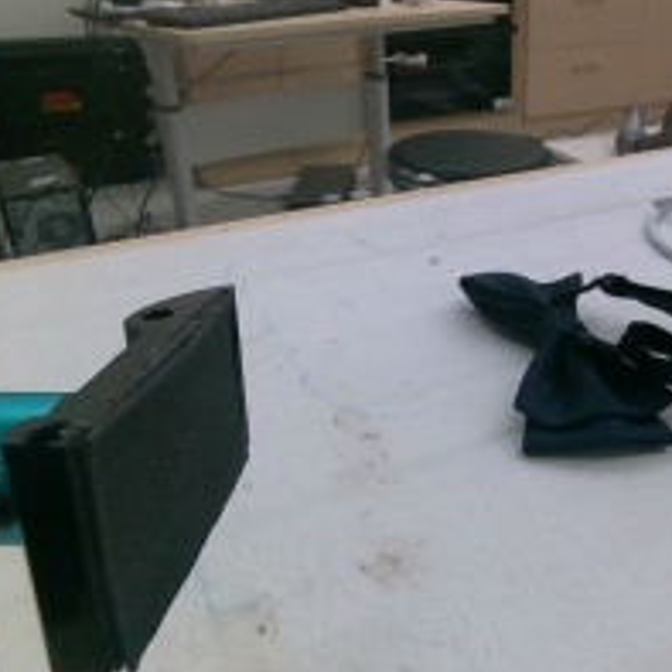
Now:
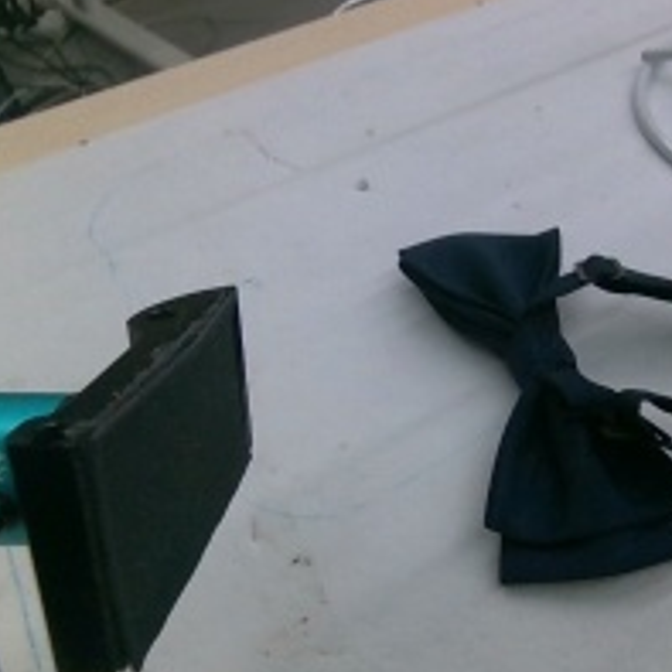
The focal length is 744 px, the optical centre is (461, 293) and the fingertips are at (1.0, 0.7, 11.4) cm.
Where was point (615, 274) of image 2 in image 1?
[624, 283]
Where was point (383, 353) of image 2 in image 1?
[443, 341]
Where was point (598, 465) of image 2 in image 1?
[600, 380]
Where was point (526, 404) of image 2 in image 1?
[548, 349]
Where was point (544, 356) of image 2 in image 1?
[564, 323]
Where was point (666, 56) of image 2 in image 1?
[671, 202]
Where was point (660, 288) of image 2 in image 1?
[658, 291]
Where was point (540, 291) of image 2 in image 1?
[565, 291]
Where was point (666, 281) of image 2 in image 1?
[663, 290]
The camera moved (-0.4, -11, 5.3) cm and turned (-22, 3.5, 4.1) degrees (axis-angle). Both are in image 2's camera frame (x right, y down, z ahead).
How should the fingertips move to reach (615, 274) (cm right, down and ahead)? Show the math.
Match in image 1: (624, 283)
Lens distortion: small
With the camera's turn undone = (624, 283) rotated by (22, -3.5, -4.1) degrees = (576, -29)
Shift in y = -29 - 274 = -303 px
Pixels from centre = -29 - 293 = -322 px
Depth = (focal length × move down - pixels from centre × move ahead) / shift = (744 × (-11) - (-322) × 5.3) / (-303) = (-8184 - (-1706.6)) / (-303) = -6477.4 / (-303) = 21.4 cm
Right of the camera = (x - centre x) × depth / focal length = (615 - 461) × 21.4 / 744 = 4.4 cm
Down from the camera = (y - centre y) × depth / focal length = (274 - 293) × 21.4 / 744 = -0.5 cm
Offset = (right, down, depth) - fingertips = (4.4, -0.5, 21.4) - (1.0, 0.7, 11.4) = (3.4, -1.2, 10.0) cm
Would closing now pinch that exact spot? no
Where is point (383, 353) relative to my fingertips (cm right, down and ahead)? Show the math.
Match in image 1: (443, 341)
Lens distortion: small
With the camera's turn undone = (443, 341) rotated by (22, -3.5, -4.1) degrees = (388, 50)
Shift in y = 50 - 353 = -303 px
Pixels from centre = 50 - 293 = -243 px
Depth = (focal length × move down - pixels from centre × move ahead) / shift = (744 × (-11) - (-243) × 5.3) / (-303) = (-8184 - (-1287.9)) / (-303) = -6896.1 / (-303) = 22.8 cm
Right of the camera = (x - centre x) × depth / focal length = (383 - 461) × 22.8 / 744 = -2.4 cm
Down from the camera = (y - centre y) × depth / focal length = (353 - 293) × 22.8 / 744 = 1.8 cm
Offset = (right, down, depth) - fingertips = (-2.4, 1.8, 22.8) - (1.0, 0.7, 11.4) = (-3.4, 1.1, 11.4) cm
Would closing now pinch that exact spot? no
